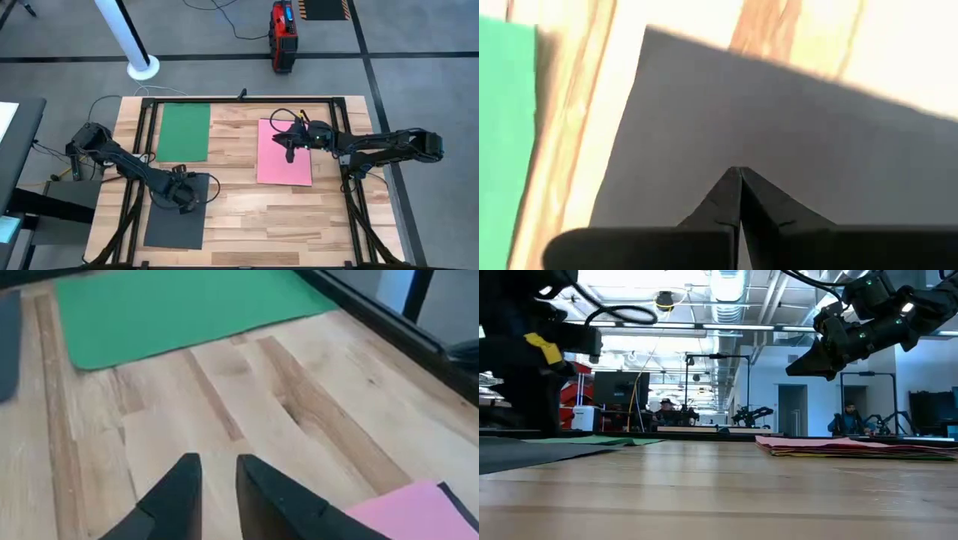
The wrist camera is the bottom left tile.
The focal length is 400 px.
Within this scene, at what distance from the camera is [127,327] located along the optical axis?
0.451m

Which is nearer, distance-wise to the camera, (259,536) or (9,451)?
(259,536)

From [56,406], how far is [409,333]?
13.27 inches

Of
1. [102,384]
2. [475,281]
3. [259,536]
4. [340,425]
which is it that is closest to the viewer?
[259,536]

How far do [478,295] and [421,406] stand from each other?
6.947 ft

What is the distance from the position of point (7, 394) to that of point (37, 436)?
2.98 inches

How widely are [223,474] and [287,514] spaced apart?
0.226 meters

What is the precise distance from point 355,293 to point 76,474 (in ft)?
1.177

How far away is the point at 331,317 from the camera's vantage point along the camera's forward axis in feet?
1.520

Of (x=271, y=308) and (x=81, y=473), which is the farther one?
(x=271, y=308)

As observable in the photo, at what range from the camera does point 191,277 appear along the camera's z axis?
0.546m

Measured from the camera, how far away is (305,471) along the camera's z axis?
30.1cm

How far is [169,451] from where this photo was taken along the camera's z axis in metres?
0.312

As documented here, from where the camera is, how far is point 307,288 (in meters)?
0.516

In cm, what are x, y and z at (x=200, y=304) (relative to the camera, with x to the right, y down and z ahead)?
(-4.8, -12.3, 49.1)

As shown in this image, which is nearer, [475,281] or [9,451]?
[9,451]

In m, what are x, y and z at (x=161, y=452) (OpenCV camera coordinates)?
(-0.062, 0.037, 0.312)

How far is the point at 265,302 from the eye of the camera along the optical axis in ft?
1.608

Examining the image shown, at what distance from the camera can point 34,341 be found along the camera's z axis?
17.02 inches

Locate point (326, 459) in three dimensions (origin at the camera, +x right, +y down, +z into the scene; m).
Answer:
(0.062, 0.041, 0.310)

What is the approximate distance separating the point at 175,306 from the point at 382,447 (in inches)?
11.48

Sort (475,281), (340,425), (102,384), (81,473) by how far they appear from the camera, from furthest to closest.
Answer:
(475,281), (102,384), (340,425), (81,473)

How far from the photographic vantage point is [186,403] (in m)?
0.356
